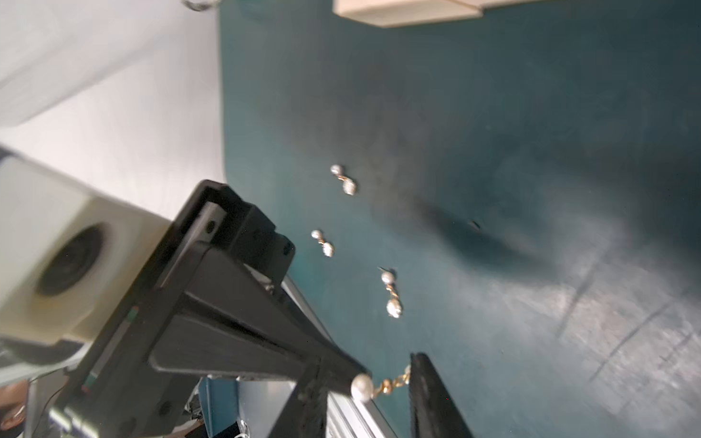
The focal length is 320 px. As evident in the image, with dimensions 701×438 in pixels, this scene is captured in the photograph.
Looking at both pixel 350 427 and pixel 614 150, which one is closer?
pixel 614 150

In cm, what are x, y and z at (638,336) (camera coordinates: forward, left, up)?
(11.9, -10.6, -4.0)

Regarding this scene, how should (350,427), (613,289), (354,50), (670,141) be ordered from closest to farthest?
(670,141) → (613,289) → (354,50) → (350,427)

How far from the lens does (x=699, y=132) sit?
0.097 metres

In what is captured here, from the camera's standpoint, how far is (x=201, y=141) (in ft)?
2.133

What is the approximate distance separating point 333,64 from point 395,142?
0.101 meters

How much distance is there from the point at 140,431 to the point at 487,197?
177 mm

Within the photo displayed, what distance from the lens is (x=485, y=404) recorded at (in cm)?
18.2

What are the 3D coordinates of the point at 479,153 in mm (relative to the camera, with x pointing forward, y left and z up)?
(163, -67, 32)

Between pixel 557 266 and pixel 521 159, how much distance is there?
46 millimetres

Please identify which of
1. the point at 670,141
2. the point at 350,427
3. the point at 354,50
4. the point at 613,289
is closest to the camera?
the point at 670,141

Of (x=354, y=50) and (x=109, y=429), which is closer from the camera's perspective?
(x=109, y=429)

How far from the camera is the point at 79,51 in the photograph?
50.8cm

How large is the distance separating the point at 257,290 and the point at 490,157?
0.407 feet

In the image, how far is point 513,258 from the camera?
156 mm

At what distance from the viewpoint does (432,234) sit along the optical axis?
0.198m

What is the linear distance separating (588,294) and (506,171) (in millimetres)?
59

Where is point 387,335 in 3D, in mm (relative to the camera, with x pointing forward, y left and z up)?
(249, -29, -80)

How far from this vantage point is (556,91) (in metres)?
0.129

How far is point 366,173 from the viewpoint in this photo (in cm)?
24.6

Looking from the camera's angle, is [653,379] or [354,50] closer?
[653,379]

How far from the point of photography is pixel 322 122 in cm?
29.3

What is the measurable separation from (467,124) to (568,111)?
0.158 feet
